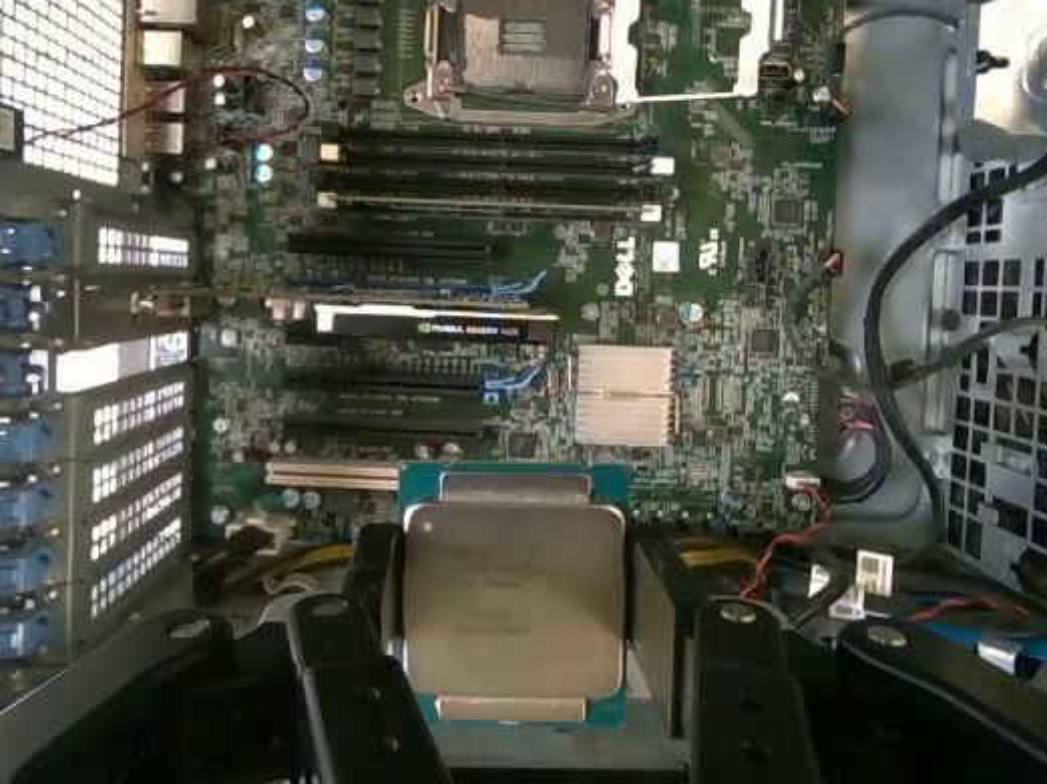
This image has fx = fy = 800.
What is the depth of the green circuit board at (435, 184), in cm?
36.1
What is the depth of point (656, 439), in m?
0.35
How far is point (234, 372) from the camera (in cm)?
36.3
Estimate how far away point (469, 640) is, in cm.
15.5
